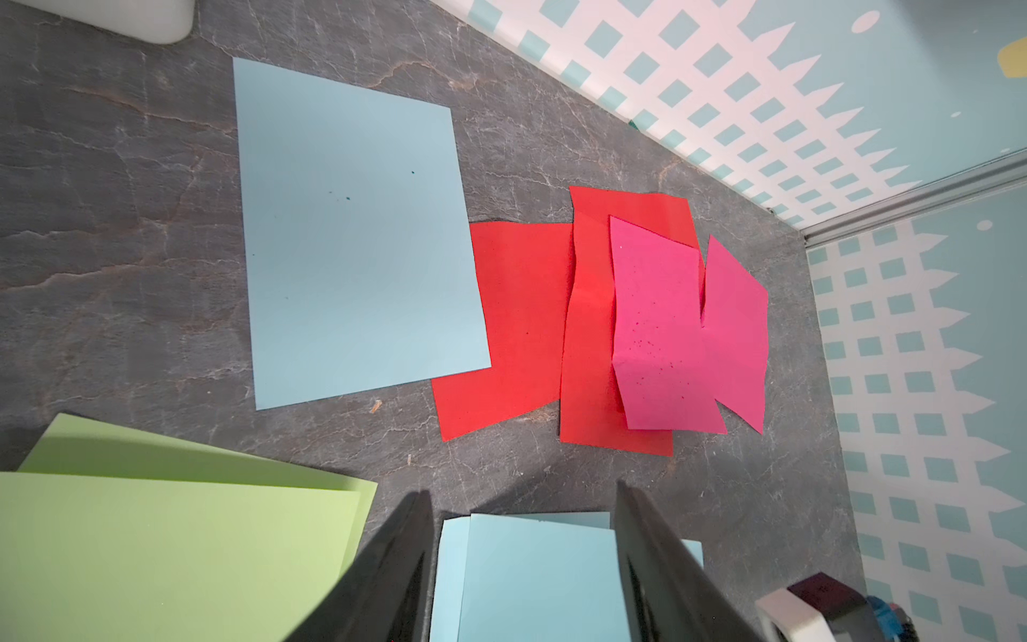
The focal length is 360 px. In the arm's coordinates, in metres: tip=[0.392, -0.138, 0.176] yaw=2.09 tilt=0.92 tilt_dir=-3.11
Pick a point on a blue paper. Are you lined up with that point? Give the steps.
Blue paper: at (365, 302)
Where the gripper would land, going straight down: (384, 467)
Gap right in the picture ≈ -0.025 m
Gap up in the picture ≈ 0.098 m
Picture right, in the arm's axes = (cos(yaw), sin(yaw)) = (cos(2.09), sin(2.09)) = (-0.496, 0.868)
Picture up, in the arm's axes = (-sin(yaw), cos(yaw)) = (-0.868, -0.496)
Move = gap right × picture right + gap up × picture up = -0.025 × (-0.496, 0.868) + 0.098 × (-0.868, -0.496) = (-0.073, -0.070) m
New position = tip + move = (0.392, -0.138) + (-0.073, -0.070) = (0.319, -0.208) m
Length of the move = √((-0.073)² + (-0.070)²) = 0.101 m
Lined up (within 0.02 m)? 0.101 ≥ 0.02, so no
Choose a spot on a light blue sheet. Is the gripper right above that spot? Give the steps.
Light blue sheet: at (451, 569)
Where the gripper would land, going straight down: (384, 467)
Gap right in the picture ≈ 0.048 m
Gap up in the picture ≈ -0.060 m
Picture right, in the arm's axes = (cos(yaw), sin(yaw)) = (cos(2.09), sin(2.09)) = (-0.496, 0.868)
Picture up, in the arm's axes = (-sin(yaw), cos(yaw)) = (-0.868, -0.496)
Move = gap right × picture right + gap up × picture up = 0.048 × (-0.496, 0.868) + (-0.060) × (-0.868, -0.496) = (0.028, 0.071) m
New position = tip + move = (0.392, -0.138) + (0.028, 0.071) = (0.420, -0.067) m
Length of the move = √(0.028² + 0.071²) = 0.076 m
Lined up (within 0.02 m)? 0.076 ≥ 0.02, so no
